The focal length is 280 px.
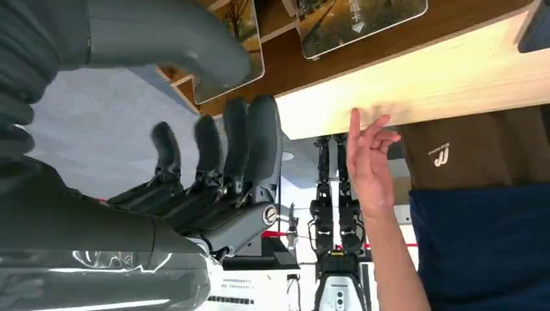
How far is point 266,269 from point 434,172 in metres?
0.747

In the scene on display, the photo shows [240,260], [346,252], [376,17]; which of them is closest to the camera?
[376,17]

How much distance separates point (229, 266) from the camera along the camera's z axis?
102.3 centimetres

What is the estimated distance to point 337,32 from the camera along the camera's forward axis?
12.2 cm

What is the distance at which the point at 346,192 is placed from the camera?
6.604 feet

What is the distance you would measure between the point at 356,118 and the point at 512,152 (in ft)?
0.774

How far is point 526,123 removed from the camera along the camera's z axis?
1.379ft

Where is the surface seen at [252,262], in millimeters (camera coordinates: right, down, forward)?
(-86, 398, 1055)

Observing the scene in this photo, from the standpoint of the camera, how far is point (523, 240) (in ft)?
1.272

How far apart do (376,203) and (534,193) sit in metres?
0.213

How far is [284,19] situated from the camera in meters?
0.139

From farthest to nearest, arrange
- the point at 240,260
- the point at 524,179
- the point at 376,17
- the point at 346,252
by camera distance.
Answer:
the point at 346,252
the point at 240,260
the point at 524,179
the point at 376,17

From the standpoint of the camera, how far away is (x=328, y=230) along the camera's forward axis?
1939 mm

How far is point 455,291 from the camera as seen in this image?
433 millimetres

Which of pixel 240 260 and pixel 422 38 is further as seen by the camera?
pixel 240 260

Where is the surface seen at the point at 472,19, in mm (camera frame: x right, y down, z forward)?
(81, -57, 115)

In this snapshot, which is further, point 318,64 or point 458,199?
point 458,199

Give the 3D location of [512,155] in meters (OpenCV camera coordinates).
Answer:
(0.354, -0.002, 0.416)

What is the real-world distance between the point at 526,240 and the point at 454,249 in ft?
0.295

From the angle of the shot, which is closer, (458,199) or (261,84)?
(261,84)

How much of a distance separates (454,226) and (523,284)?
105mm

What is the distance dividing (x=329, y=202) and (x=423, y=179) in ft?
5.157

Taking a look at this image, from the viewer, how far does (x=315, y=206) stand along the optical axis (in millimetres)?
2029
